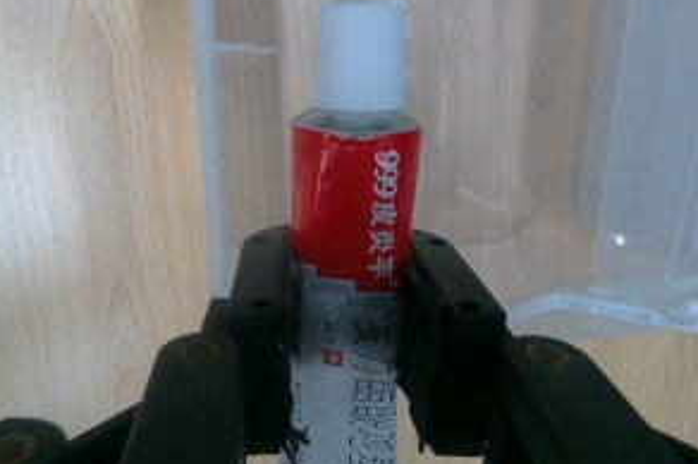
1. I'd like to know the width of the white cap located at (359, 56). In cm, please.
about 1.4 cm
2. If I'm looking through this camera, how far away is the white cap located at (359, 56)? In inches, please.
about 3.3 in
